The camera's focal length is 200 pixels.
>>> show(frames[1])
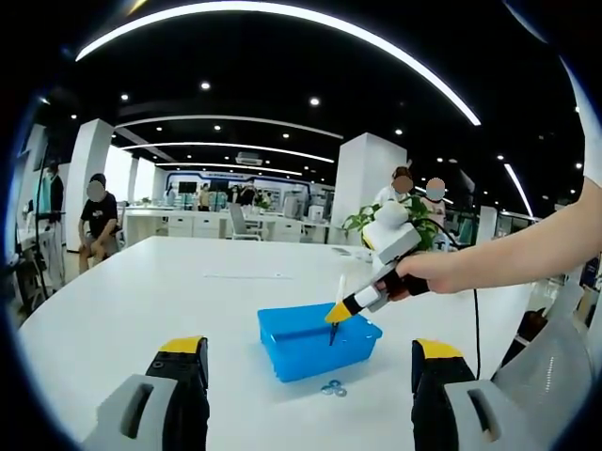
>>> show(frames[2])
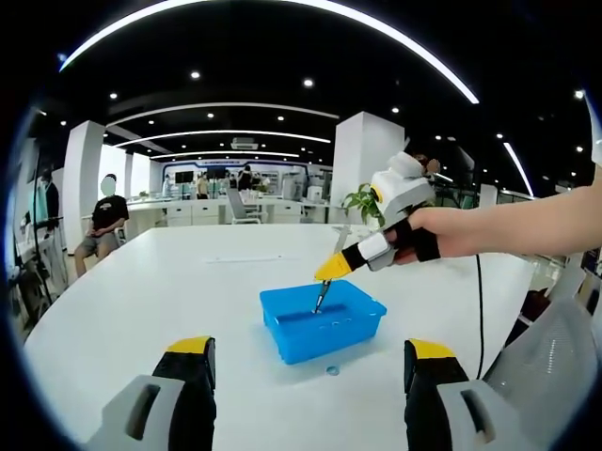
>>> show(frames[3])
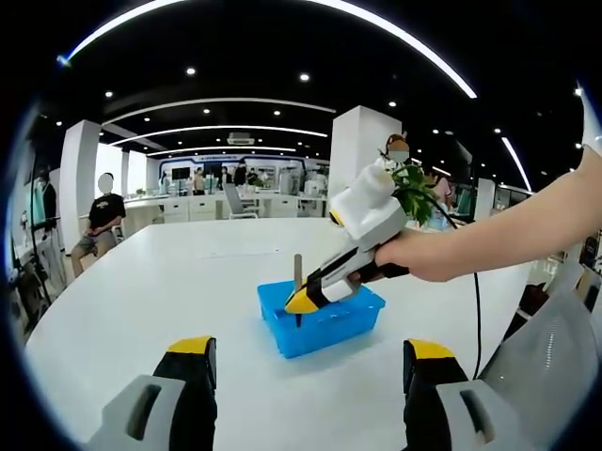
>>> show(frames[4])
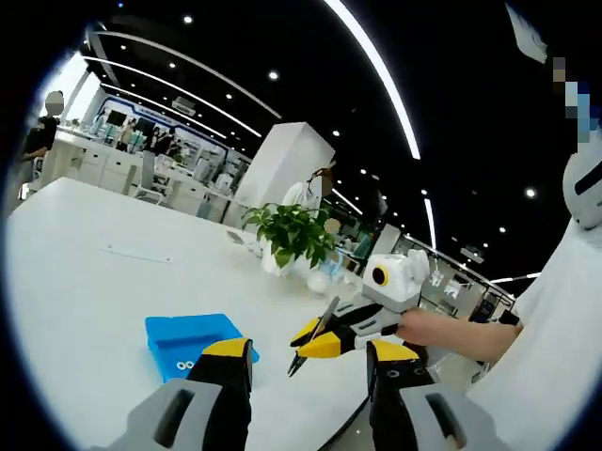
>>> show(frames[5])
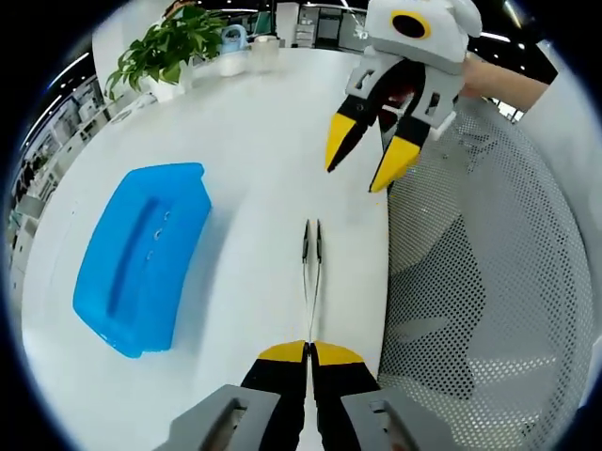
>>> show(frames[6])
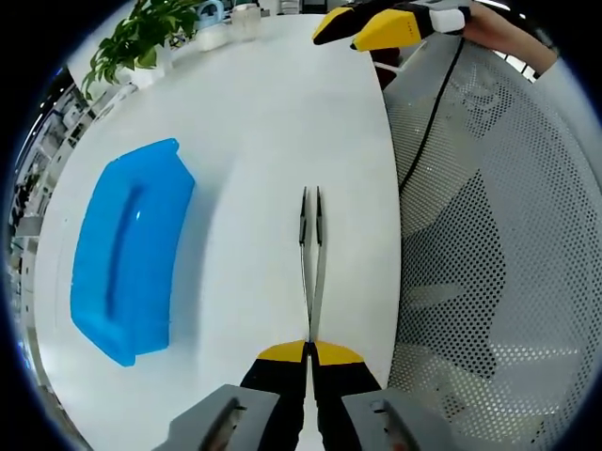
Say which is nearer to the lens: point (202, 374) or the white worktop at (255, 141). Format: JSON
{"result": "point (202, 374)"}
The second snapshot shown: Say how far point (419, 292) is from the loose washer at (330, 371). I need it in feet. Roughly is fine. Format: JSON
{"result_ft": 1}
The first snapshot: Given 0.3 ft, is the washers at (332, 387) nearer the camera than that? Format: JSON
{"result": false}
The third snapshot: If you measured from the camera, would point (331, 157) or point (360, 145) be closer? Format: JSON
{"result": "point (360, 145)"}
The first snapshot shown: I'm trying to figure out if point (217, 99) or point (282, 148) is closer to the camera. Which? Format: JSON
{"result": "point (217, 99)"}
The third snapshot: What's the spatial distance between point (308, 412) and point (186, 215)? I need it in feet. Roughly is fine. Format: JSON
{"result_ft": 9}
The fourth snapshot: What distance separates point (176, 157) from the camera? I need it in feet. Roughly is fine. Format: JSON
{"result_ft": 12}
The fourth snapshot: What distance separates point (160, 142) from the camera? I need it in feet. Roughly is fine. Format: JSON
{"result_ft": 11}
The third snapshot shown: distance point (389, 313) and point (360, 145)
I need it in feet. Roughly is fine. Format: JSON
{"result_ft": 10}
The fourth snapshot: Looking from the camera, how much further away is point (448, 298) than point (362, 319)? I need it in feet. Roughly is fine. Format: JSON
{"result_ft": 13}
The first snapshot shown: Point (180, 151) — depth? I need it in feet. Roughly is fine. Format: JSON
{"result_ft": 14}
